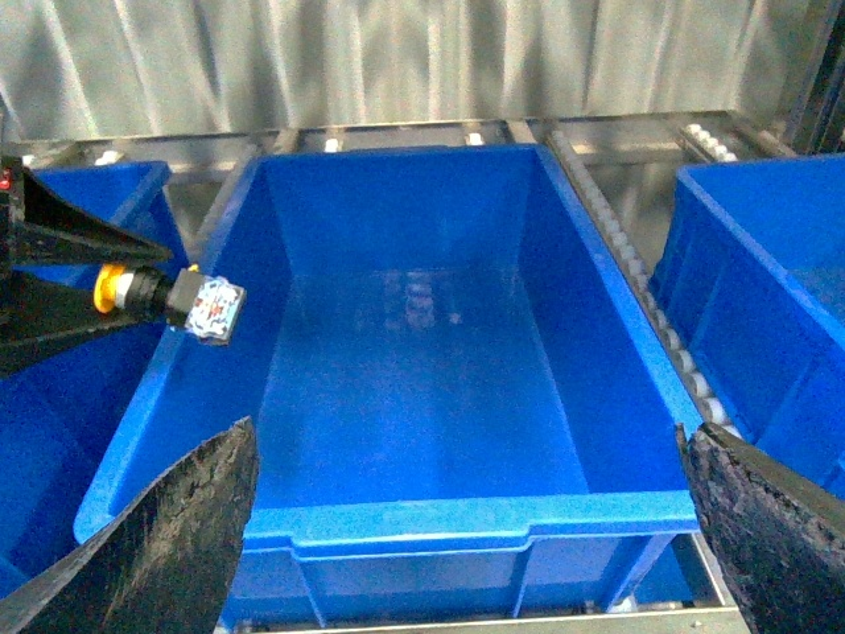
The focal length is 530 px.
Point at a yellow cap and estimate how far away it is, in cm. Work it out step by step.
Pixel: (110, 274)
Opposite edges: (100, 311), (114, 264)
Size in pixels = sqrt((114 - 100)**2 + (311 - 264)**2) = 49 px
Actual size ~ 2.4 cm
Distance = focal length * actual size / size in pixels = 530 * 2.4 / 49 = 26.0 cm
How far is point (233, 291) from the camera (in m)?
0.28
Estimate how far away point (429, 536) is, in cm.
27.3
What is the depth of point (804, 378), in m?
0.42
